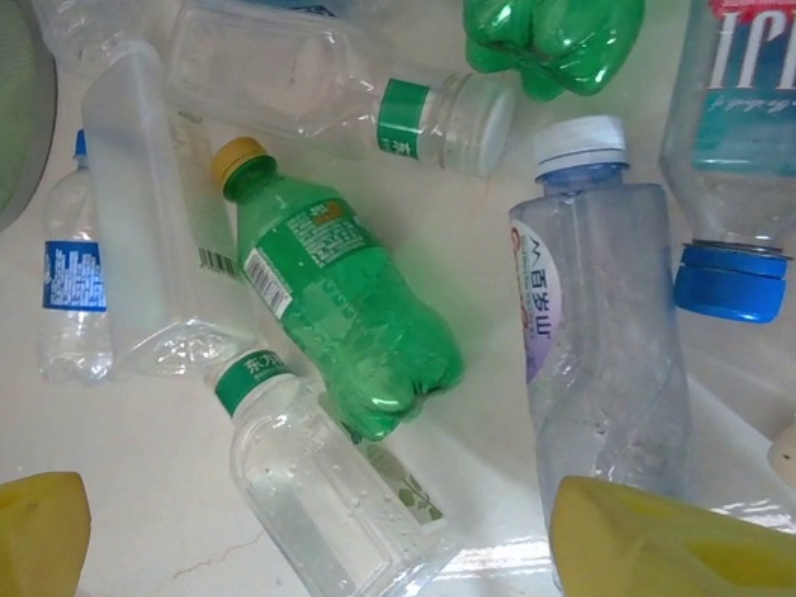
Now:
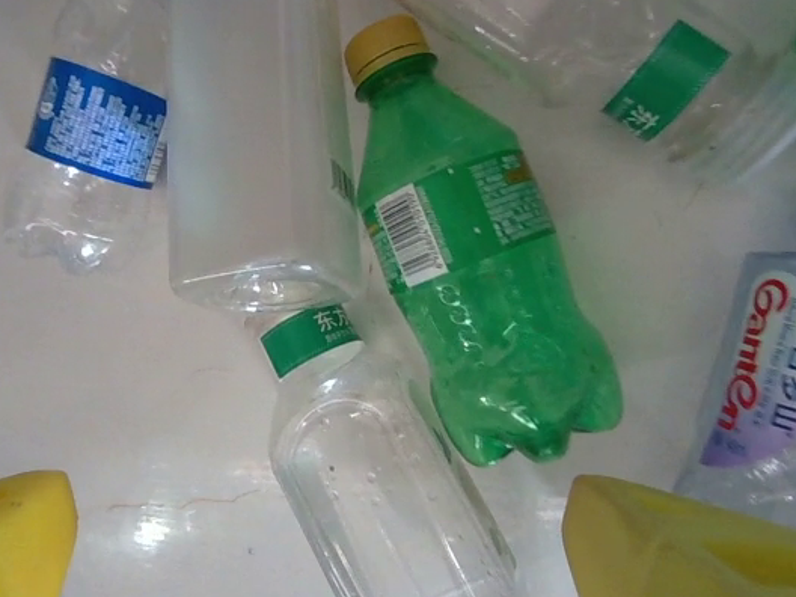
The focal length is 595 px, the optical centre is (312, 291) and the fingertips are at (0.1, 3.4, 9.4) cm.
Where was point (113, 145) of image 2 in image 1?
[93, 287]
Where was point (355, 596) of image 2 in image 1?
[303, 567]
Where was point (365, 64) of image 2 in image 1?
[222, 176]
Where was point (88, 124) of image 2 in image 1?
[73, 278]
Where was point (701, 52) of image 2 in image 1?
[411, 93]
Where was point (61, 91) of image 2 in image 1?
[52, 261]
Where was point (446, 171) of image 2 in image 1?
[272, 230]
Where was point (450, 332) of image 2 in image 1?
[316, 343]
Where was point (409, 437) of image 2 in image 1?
[316, 432]
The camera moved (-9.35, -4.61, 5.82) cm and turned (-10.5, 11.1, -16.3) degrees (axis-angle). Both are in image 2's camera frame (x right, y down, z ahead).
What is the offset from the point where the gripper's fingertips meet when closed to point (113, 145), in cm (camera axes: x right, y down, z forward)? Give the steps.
Same point in image 1: (93, 287)
Lens distortion: small
With the camera's turn undone = (93, 287) rotated by (10.5, -11.1, 16.3) degrees = (-29, 84)
Disparity in x = -29 - 113 = -142 px
Pixels from centre = -29 - 312 = -341 px
Depth = (focal length * move right - pixels from centre * move ahead) / disparity = (595 * (-9.35) - (-341) * 5.82) / (-142) = (-5563.25 - (-1984.62)) / (-142) = -3578.63 / (-142) = 25.2 cm
Right of the camera = (x - centre x) * depth / focal length = (113 - 312) * 25.2 / 595 = -8.4 cm
Down from the camera = (y - centre y) * depth / focal length = (145 - 291) * 25.2 / 595 = -6.2 cm
From the fingertips = (right, down, depth) - fingertips = (-8.4, -6.2, 25.2) - (0.1, 3.4, 9.4) = (-8.5, -9.6, 15.8) cm
Would closing now pinch that exact spot? no
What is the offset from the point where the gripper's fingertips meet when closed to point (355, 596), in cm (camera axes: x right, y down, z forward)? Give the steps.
Same point in image 1: (303, 567)
Lens distortion: small
With the camera's turn undone = (303, 567) rotated by (10.5, -11.1, 16.3) degrees = (131, 422)
Disparity in x = 131 - 355 = -224 px
Pixels from centre = 131 - 312 = -181 px
Depth = (focal length * move right - pixels from centre * move ahead) / disparity = (595 * (-9.35) - (-181) * 5.82) / (-224) = (-5563.25 - (-1053.42)) / (-224) = -4509.83 / (-224) = 20.1 cm
Right of the camera = (x - centre x) * depth / focal length = (355 - 312) * 20.1 / 595 = 1.5 cm
Down from the camera = (y - centre y) * depth / focal length = (596 - 291) * 20.1 / 595 = 10.3 cm
From the fingertips = (right, down, depth) - fingertips = (1.5, 10.3, 20.1) - (0.1, 3.4, 9.4) = (1.4, 6.9, 10.7) cm
Would closing now pinch that exact spot? no
